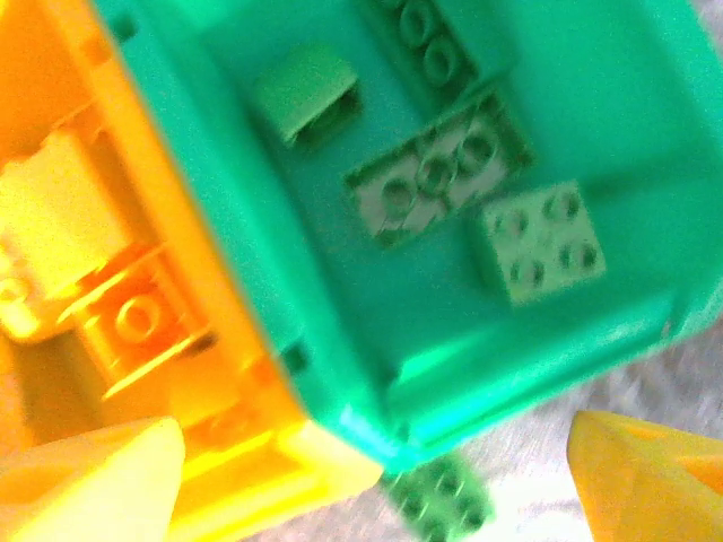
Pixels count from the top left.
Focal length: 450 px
To push the green bin at pixel (633, 102) off the nearer of the photo's left and right edges, which side of it do I poke, left or right?

left

Sorting detections by x ascending, would the green bin at pixel (633, 102) come before or after an object sitting exactly at the image centre?

after

